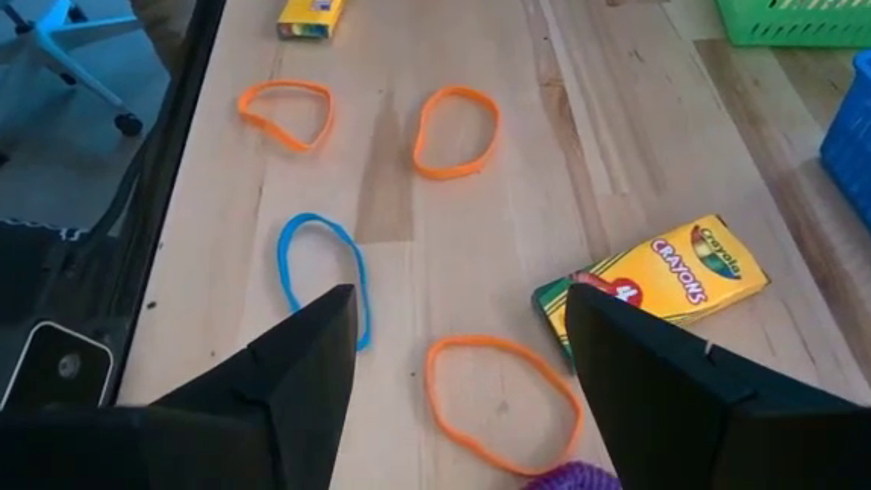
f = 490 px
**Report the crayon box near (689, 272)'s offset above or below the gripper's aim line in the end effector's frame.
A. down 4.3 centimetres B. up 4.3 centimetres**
A

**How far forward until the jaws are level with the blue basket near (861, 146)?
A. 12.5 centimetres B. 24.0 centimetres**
A

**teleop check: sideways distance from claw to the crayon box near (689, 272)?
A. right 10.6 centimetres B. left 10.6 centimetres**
A

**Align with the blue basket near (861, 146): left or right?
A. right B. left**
A

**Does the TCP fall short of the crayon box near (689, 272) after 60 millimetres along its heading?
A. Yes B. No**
A

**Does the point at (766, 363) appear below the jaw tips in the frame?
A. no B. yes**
B

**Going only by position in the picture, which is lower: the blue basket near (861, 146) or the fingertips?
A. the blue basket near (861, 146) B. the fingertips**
B

